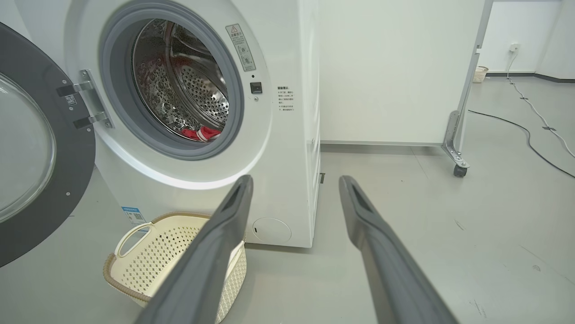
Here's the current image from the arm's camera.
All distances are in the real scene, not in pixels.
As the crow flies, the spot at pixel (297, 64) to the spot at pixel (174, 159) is 38 centimetres.
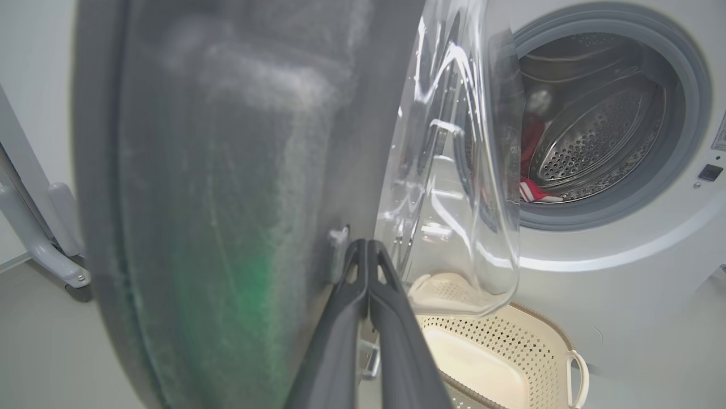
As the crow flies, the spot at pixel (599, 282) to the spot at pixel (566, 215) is 13 centimetres.
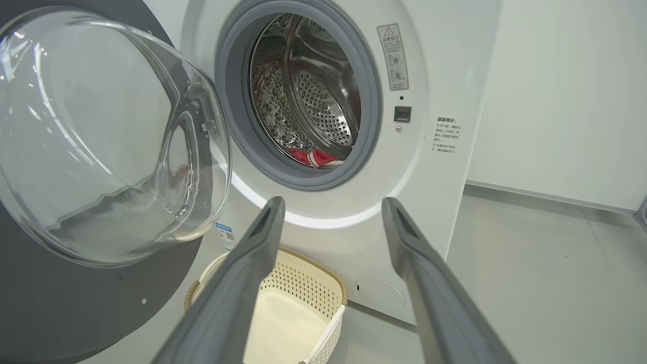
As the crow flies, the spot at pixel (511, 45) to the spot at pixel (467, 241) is 59 centimetres.
